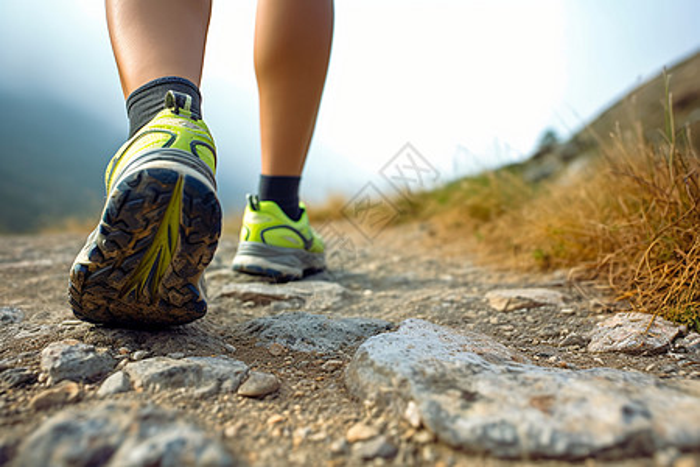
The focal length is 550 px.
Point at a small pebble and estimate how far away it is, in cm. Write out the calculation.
Pixel: (56, 396)
Edges: (30, 405), (80, 388)
Size in pixels = √((80 − 30)² + (405 − 388)²) = 53 px
Physical size ≈ 3.5 cm
Depth = focal length × physical size ÷ size in pixels = 550 × 3.5 ÷ 53 = 36.3 cm
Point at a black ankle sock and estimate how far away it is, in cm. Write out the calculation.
Pixel: (156, 98)
Edges: (126, 112), (196, 86)
Size in pixels = √((196 − 126)² + (112 − 86)²) = 75 px
Physical size ≈ 6.6 cm
Depth = focal length × physical size ÷ size in pixels = 550 × 6.6 ÷ 75 = 48.4 cm
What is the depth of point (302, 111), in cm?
73.6
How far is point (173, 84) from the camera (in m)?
0.488
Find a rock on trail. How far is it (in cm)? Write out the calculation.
Pixel: (313, 330)
Edges: (241, 330), (391, 327)
Size in pixels = √((391 − 241)² + (330 − 327)²) = 150 px
Physical size ≈ 14.6 cm
Depth = focal length × physical size ÷ size in pixels = 550 × 14.6 ÷ 150 = 53.5 cm
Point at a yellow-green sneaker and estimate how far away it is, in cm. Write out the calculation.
Pixel: (153, 226)
Edges: (122, 323), (190, 98)
Size in pixels = √((190 − 122)² + (323 − 98)²) = 235 px
Physical size ≈ 17.5 cm
Depth = focal length × physical size ÷ size in pixels = 550 × 17.5 ÷ 235 = 41.0 cm
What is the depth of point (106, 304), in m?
0.431
